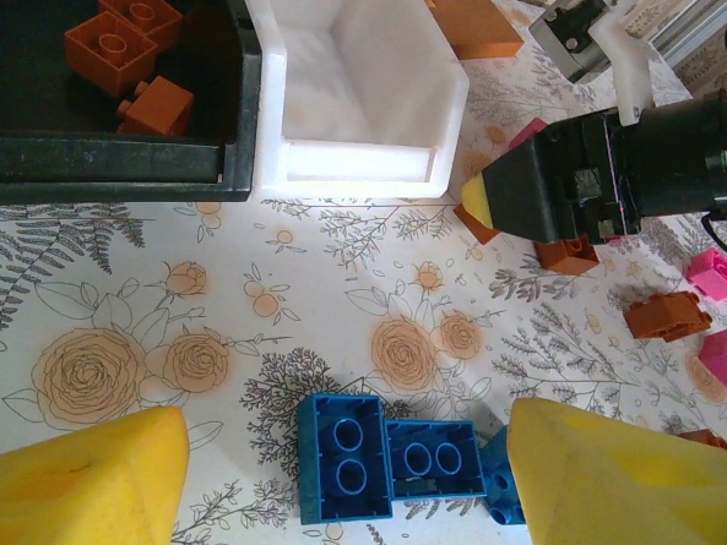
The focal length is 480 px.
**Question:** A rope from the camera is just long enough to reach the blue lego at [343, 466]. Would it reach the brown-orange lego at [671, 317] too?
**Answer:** No

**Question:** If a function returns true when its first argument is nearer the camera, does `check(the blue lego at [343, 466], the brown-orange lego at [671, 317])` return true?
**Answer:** Yes

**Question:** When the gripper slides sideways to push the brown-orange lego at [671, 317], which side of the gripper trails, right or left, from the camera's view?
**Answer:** Left

